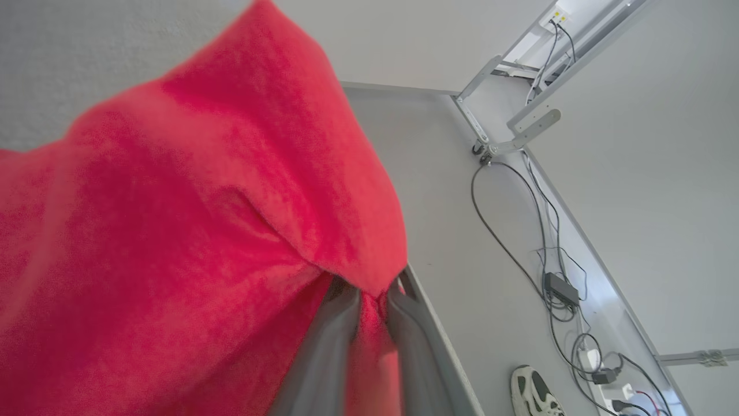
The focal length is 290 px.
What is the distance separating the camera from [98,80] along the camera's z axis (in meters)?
0.173

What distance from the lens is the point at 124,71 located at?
0.186 metres

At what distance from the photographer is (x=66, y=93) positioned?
15.7cm

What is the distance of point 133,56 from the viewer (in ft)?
0.645

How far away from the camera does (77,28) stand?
186 mm

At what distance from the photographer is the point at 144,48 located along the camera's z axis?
206 mm

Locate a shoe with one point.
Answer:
[537, 392]

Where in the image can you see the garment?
(202, 231)

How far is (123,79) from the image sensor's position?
182mm
